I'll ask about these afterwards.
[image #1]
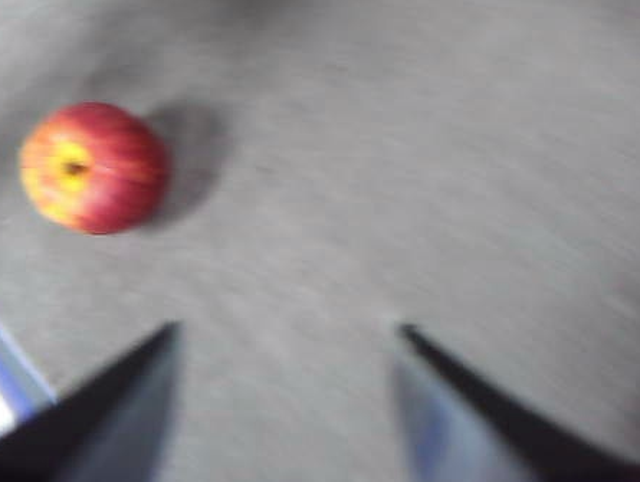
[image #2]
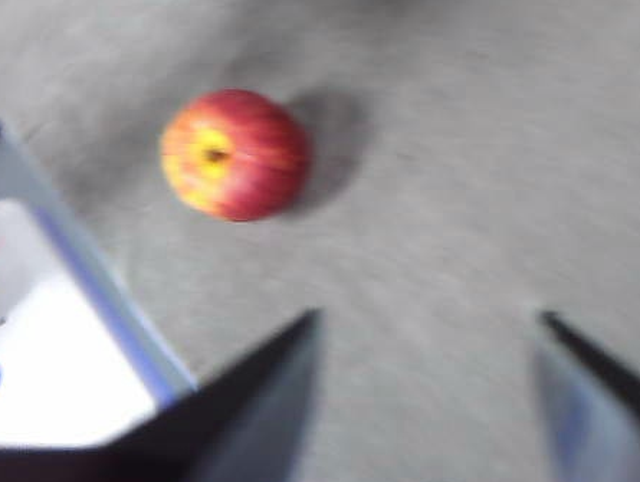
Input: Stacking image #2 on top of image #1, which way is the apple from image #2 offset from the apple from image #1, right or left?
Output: Right.
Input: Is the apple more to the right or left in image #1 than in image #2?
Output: Left.
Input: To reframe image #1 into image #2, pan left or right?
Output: Left.
